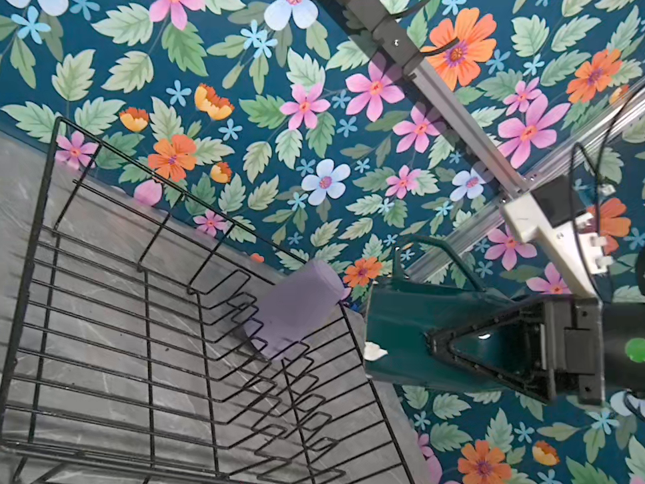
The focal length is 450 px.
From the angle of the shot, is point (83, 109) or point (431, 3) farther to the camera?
point (431, 3)

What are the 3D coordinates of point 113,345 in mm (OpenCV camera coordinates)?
(-225, 104, 444)

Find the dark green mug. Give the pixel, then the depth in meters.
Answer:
(397, 318), 0.366 meters

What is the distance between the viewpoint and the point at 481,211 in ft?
3.25

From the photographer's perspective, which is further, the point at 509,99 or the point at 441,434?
the point at 441,434

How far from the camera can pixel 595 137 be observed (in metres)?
0.91

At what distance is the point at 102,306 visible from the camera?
46.4cm

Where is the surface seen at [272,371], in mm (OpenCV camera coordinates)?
(-78, 177, 639)

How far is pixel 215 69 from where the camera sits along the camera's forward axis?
0.60 meters

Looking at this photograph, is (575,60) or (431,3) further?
(575,60)

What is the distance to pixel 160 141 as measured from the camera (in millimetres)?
635

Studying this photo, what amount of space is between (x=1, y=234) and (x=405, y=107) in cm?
60.3

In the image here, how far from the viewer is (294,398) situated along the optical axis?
0.64m

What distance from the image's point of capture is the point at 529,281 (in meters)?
0.91

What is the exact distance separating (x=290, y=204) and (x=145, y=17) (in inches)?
14.70

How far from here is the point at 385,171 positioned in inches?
32.96

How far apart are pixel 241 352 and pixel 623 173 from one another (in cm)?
73.3

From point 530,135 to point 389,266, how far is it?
35.1cm
